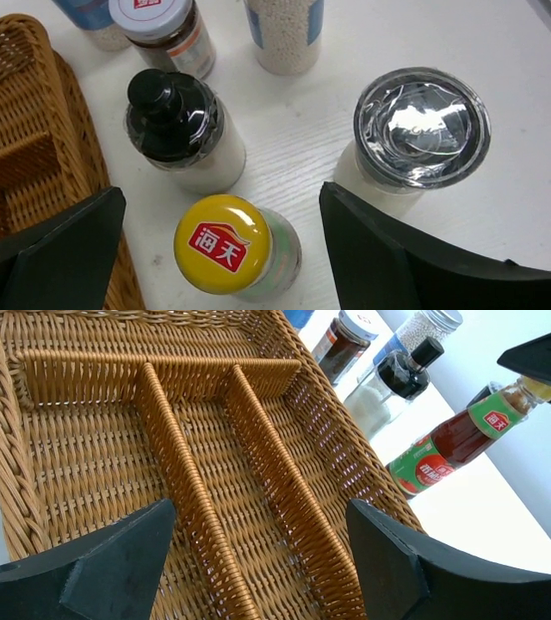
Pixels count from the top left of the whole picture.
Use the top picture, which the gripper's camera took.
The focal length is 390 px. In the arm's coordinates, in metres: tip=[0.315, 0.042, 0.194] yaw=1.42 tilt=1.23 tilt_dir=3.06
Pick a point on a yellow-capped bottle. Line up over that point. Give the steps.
Yellow-capped bottle: at (224, 244)
Where the gripper would land: (220, 193)
Gap right in the picture ≈ 0.004 m
Gap up in the picture ≈ -0.020 m
Picture right, in the arm's axes = (cos(yaw), sin(yaw)) = (cos(1.42), sin(1.42)) = (0.150, 0.989)
Picture up, in the arm's axes = (-sin(yaw), cos(yaw)) = (-0.989, 0.150)
Move = gap right × picture right + gap up × picture up = 0.004 × (0.150, 0.989) + (-0.020) × (-0.989, 0.150) = (0.020, 0.001) m
New position = tip + move = (0.315, 0.042) + (0.020, 0.001) = (0.335, 0.043) m
Distance to move = √(0.020² + 0.001²) = 0.02002 m
Lined up before moving (within 0.02 m)? 0.02002 ≥ 0.02, so no
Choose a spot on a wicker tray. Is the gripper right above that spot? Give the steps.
Wicker tray: at (3, 70)
Where the gripper would land: (220, 193)
Gap right in the picture ≈ -0.250 m
Gap up in the picture ≈ 0.167 m
Picture right, in the arm's axes = (cos(yaw), sin(yaw)) = (cos(1.42), sin(1.42)) = (0.150, 0.989)
Picture up, in the arm's axes = (-sin(yaw), cos(yaw)) = (-0.989, 0.150)
Move = gap right × picture right + gap up × picture up = -0.250 × (0.150, 0.989) + 0.167 × (-0.989, 0.150) = (-0.203, -0.222) m
New position = tip + move = (0.315, 0.042) + (-0.203, -0.222) = (0.112, -0.180) m
Distance to move = √((-0.203)² + (-0.222)²) = 0.301 m
Lined up (within 0.02 m)? 0.301 ≥ 0.02, so no
